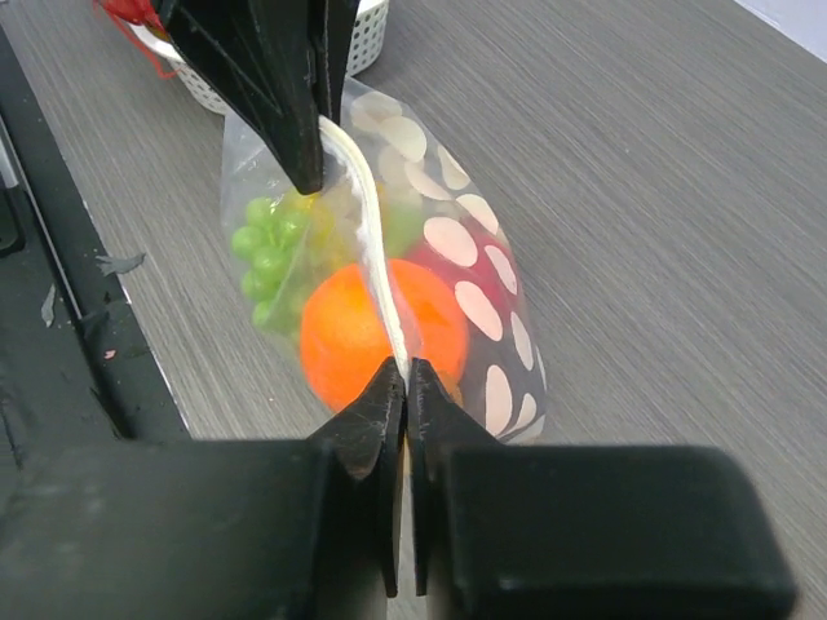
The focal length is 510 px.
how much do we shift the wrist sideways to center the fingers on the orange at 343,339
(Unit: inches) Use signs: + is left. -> 1.1
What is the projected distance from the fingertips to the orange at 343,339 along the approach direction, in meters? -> 0.043
